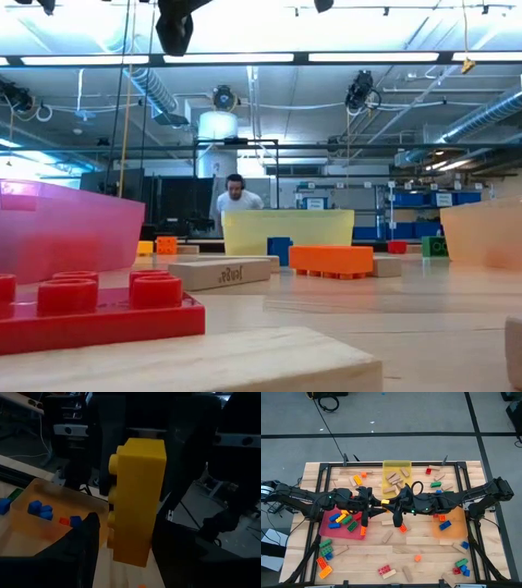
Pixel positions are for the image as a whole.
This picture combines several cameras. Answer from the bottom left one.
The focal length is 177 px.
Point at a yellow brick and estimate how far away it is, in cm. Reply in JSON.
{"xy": [136, 501], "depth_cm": 8.2}
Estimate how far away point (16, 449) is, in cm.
279.9
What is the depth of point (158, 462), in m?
0.073
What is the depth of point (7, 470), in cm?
63.3
